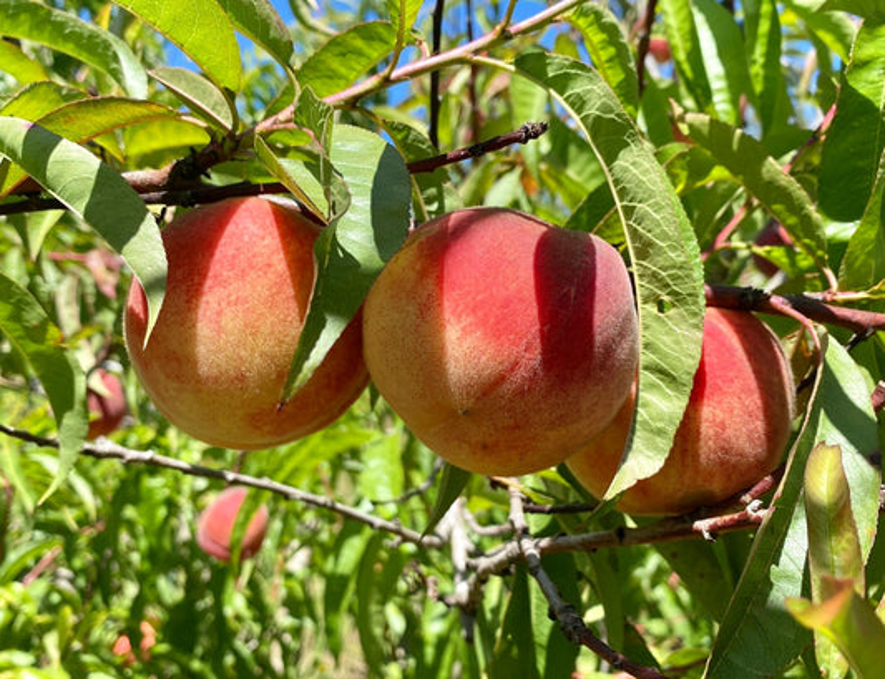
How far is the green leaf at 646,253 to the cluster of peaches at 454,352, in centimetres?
5.9 cm
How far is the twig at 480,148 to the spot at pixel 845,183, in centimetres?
15.4 cm
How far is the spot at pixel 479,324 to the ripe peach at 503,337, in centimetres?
0.8 cm
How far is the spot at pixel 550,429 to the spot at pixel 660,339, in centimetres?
3.9 cm
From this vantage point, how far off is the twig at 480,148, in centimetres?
36.4 cm
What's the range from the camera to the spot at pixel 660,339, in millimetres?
380 mm
